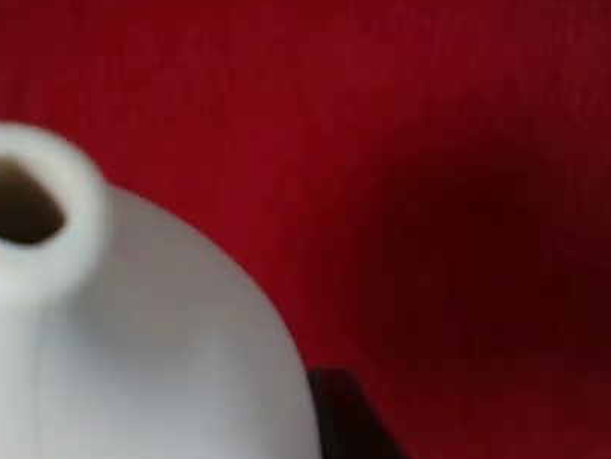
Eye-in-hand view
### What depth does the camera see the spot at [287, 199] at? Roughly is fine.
29 centimetres

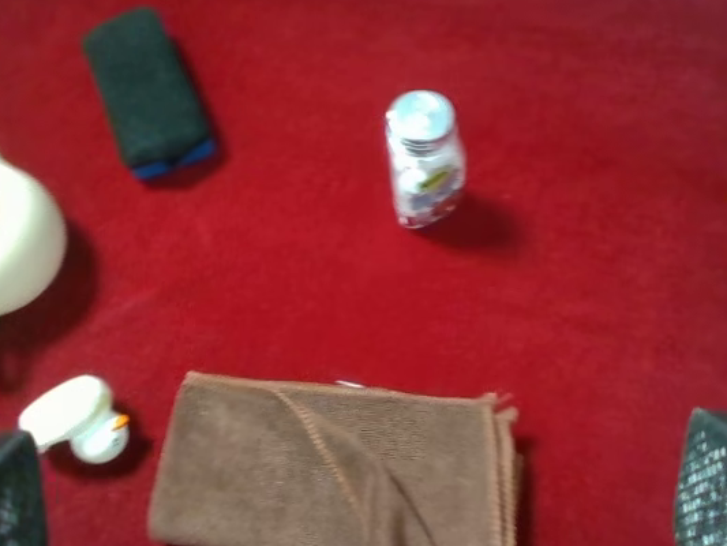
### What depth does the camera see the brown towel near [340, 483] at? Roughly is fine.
40 centimetres

